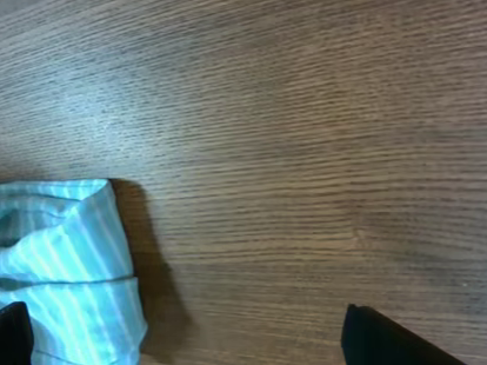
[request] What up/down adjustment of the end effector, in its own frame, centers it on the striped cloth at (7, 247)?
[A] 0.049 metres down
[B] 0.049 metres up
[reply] [A]
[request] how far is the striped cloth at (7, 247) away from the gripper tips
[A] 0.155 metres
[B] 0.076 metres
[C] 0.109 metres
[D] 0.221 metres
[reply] [A]
